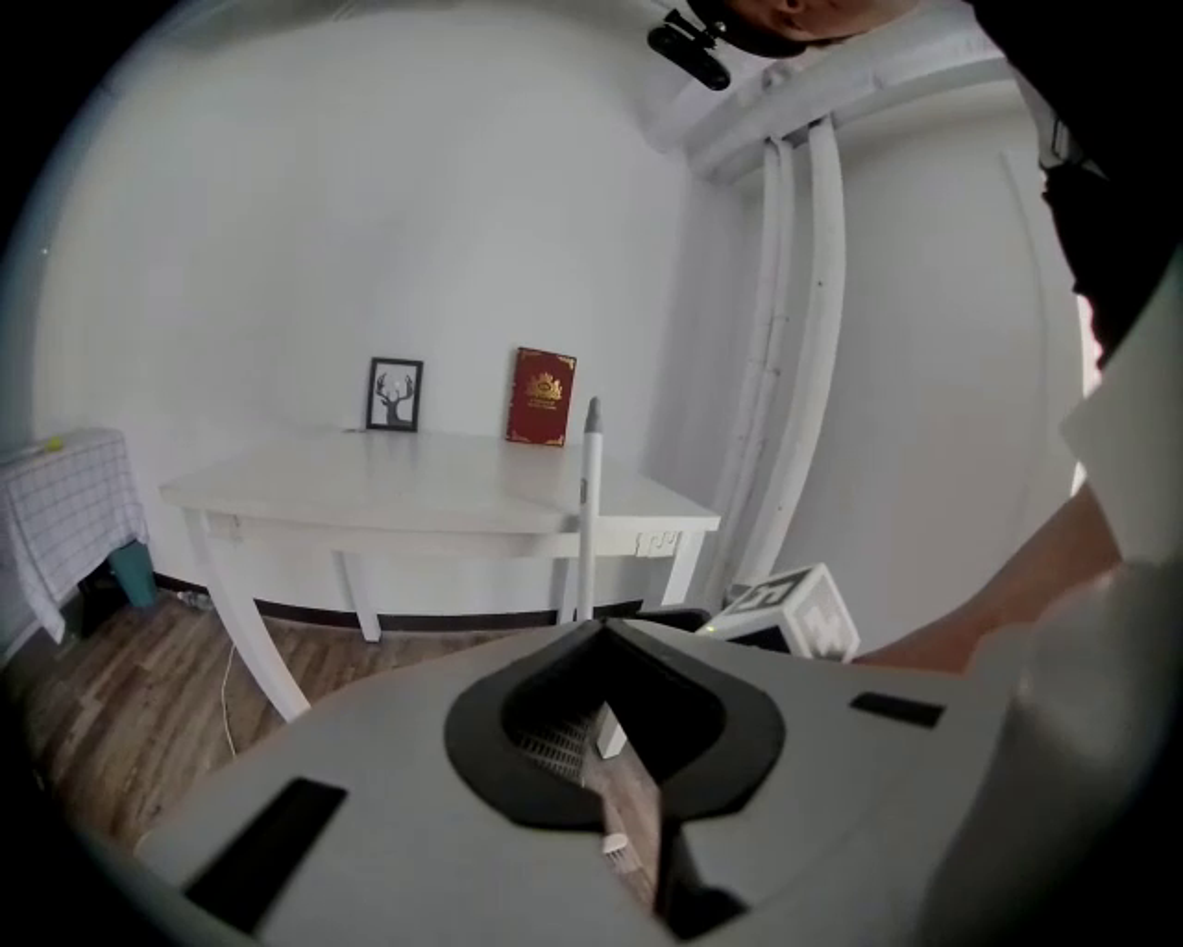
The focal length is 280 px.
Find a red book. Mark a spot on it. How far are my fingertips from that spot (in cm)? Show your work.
Where the fingertips would meet: at (614, 603), depth ≈ 11.0 cm
Red book: at (540, 398), depth ≈ 79.0 cm
Forward = object depth - fingertip depth = 79.0 - 11.0 = 68.0 cm
Right of the fingertips ≈ -16.8 cm
Down from the fingertips ≈ -27.9 cm
Distance = sqrt(forward^2 + right^2 + down^2) = sqrt(68.0^2 + (-16.8)^2 + (-27.9)^2) = 75.4 cm
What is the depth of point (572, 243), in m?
0.710
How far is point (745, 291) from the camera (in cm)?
94.4
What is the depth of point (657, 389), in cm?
95.0
